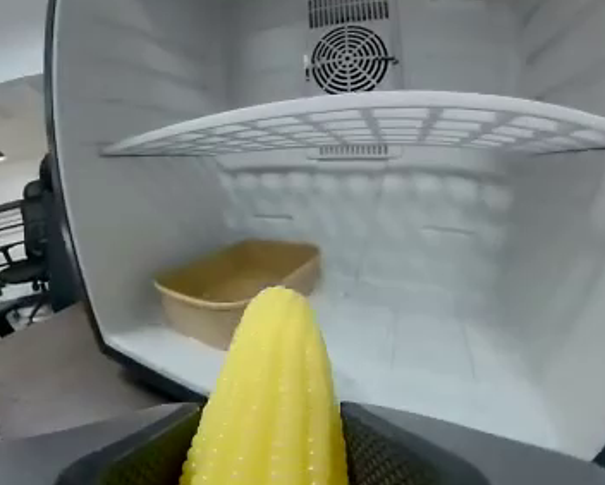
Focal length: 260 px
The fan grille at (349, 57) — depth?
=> Somewhere near 0.255 m.
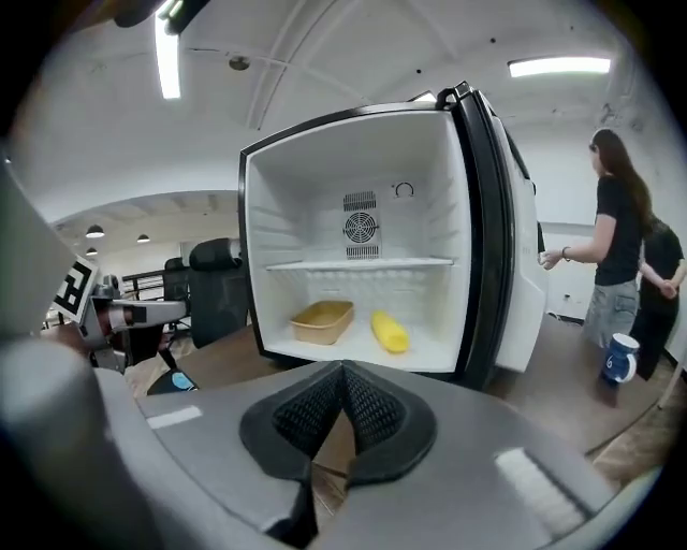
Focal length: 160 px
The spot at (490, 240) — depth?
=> Somewhere near 0.161 m.
